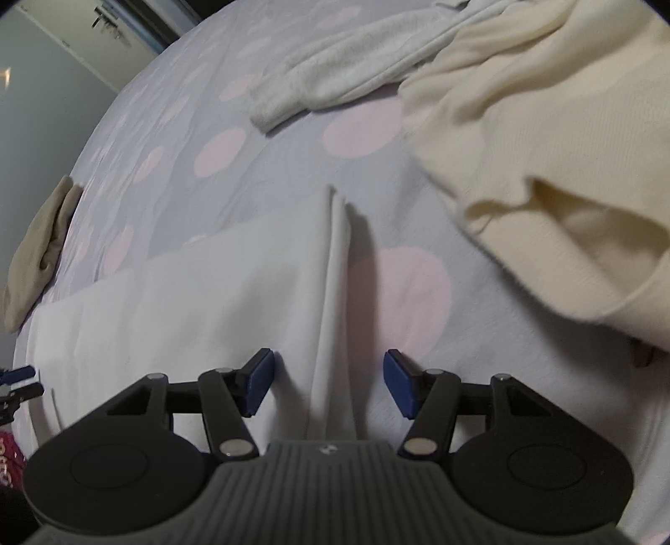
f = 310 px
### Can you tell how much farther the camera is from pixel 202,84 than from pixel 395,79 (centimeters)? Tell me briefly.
Around 23.3 cm deeper.

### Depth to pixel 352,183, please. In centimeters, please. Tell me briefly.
20.1 cm from the camera.

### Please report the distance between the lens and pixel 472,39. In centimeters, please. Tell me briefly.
Estimated at 13.9 cm.

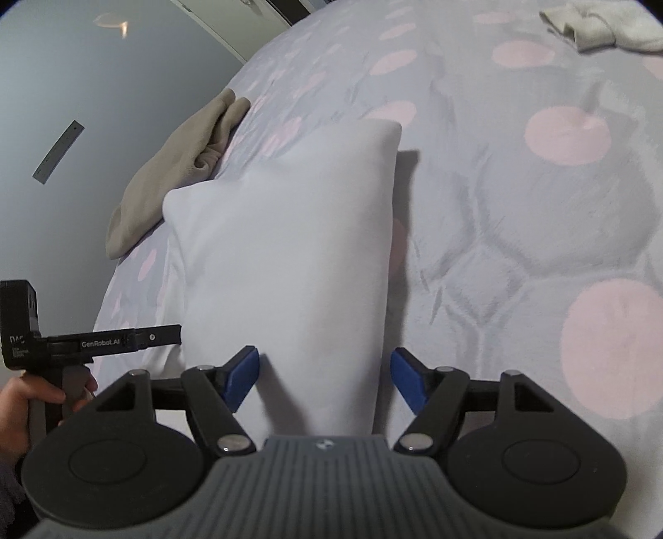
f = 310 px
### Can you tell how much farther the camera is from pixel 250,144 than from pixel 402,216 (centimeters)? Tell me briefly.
Around 28.5 cm deeper.

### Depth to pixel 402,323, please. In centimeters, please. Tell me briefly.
16.5 cm from the camera.

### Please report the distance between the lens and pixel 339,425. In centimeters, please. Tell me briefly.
Estimated at 12.4 cm.

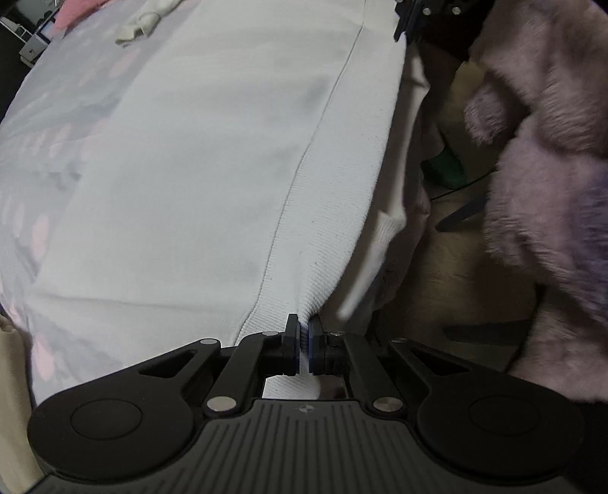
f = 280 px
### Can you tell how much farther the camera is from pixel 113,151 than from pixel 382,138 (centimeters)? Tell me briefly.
Around 10.0 cm deeper.

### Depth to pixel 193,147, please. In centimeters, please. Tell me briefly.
23.5 cm from the camera.

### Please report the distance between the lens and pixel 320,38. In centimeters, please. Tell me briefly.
Estimated at 23.6 cm.

